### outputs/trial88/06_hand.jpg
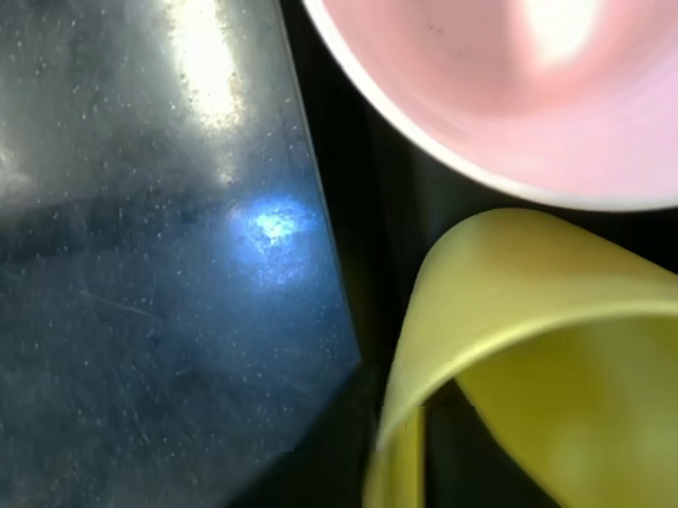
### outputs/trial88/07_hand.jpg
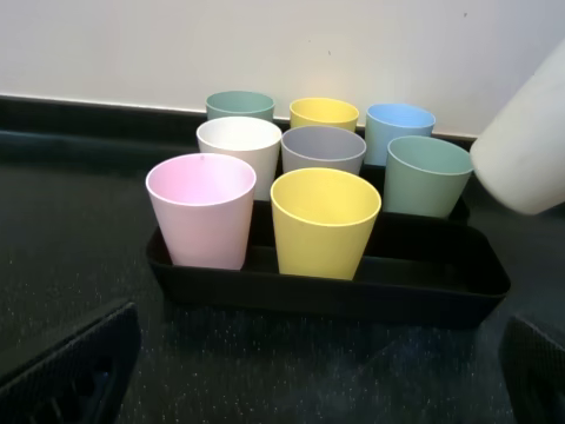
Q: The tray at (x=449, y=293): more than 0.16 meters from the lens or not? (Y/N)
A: Y
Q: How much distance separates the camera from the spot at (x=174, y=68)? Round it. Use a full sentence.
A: The z-distance from the camera to the spot at (x=174, y=68) is 0.48 meters.
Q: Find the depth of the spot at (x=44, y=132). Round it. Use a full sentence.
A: Along the camera's viewing axis, the spot at (x=44, y=132) is 0.52 meters out.
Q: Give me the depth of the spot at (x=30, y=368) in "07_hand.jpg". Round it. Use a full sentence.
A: Along the camera's viewing axis, the spot at (x=30, y=368) in "07_hand.jpg" is 0.07 meters out.
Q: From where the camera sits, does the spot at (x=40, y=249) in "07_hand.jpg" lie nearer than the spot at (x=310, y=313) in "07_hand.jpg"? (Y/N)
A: N
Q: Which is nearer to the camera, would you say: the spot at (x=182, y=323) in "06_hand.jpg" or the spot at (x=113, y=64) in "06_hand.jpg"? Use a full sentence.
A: Weighing the spot at (x=182, y=323) in "06_hand.jpg" against the spot at (x=113, y=64) in "06_hand.jpg" for camera distance, the nearer is the spot at (x=113, y=64) in "06_hand.jpg".
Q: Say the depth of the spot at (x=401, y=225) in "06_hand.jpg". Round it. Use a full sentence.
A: Looking through the camera, the spot at (x=401, y=225) in "06_hand.jpg" is about 0.14 meters away.
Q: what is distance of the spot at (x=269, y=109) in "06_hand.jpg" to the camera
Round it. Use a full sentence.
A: The camera depth at the spot at (x=269, y=109) in "06_hand.jpg" is 0.13 meters.
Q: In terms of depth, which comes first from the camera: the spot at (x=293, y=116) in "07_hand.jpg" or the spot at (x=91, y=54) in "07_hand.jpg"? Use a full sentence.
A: In the comparison between the spot at (x=293, y=116) in "07_hand.jpg" and the spot at (x=91, y=54) in "07_hand.jpg", the closer to the camera is the spot at (x=293, y=116) in "07_hand.jpg".
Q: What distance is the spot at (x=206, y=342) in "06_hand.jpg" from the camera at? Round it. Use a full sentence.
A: The estimated depth of the spot at (x=206, y=342) in "06_hand.jpg" from the camera is 0.17 meters.
